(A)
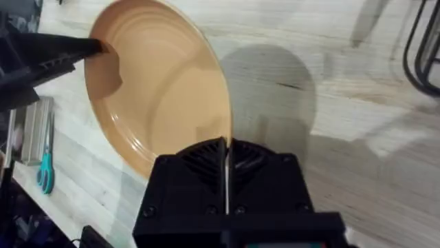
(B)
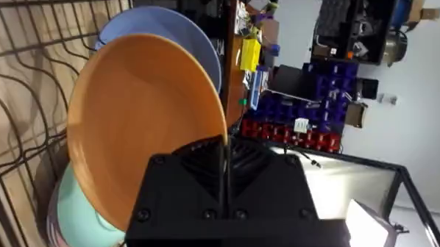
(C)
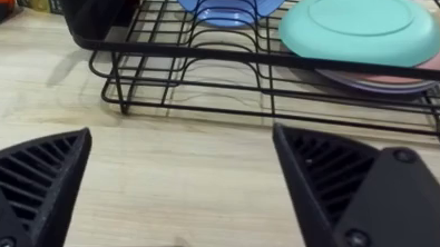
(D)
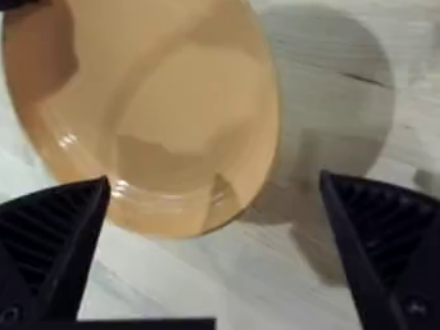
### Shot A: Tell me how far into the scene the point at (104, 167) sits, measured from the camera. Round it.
53cm.

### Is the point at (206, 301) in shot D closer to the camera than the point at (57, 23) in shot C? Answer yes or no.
Yes.

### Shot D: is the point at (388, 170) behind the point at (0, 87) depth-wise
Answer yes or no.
No.

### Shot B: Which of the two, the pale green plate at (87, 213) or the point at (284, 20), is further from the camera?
The point at (284, 20).

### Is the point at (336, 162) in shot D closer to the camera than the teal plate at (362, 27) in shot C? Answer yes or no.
Yes.

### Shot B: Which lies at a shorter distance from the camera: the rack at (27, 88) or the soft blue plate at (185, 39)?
The rack.

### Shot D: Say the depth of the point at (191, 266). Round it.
39cm.

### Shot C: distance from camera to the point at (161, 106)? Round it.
42cm.

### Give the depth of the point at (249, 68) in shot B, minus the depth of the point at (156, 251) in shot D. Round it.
109cm.

